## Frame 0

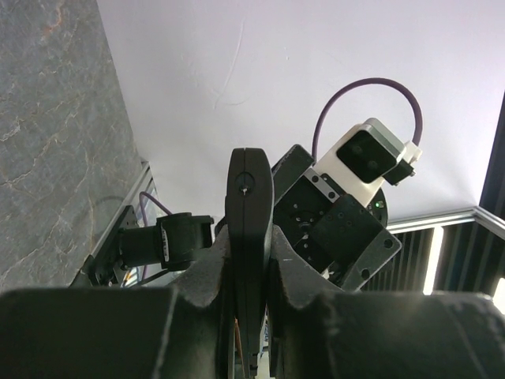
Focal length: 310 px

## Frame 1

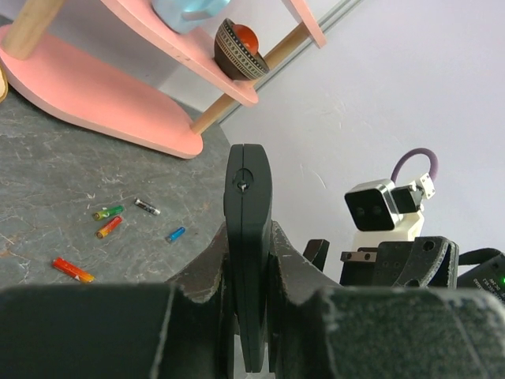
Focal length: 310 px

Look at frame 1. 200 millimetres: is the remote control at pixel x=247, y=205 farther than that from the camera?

no

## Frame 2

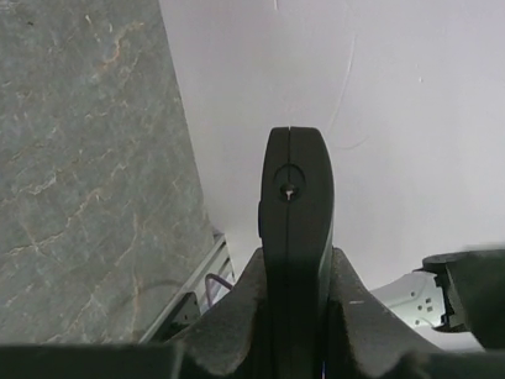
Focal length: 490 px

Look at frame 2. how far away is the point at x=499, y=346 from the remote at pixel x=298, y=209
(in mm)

The remote at pixel x=298, y=209 and the point at x=499, y=346 are 212 millimetres apart.

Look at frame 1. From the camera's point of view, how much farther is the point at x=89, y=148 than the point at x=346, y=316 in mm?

With the point at x=346, y=316 set to zero depth, the point at x=89, y=148 sits at 424 millimetres.

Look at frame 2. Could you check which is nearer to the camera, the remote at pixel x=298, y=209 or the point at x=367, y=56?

Comparing how far the remote at pixel x=298, y=209 and the point at x=367, y=56 are from the camera, the nearer is the remote at pixel x=298, y=209.

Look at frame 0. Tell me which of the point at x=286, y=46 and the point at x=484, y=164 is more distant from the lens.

Comparing the point at x=286, y=46 with the point at x=484, y=164, the object at greater depth is the point at x=484, y=164.

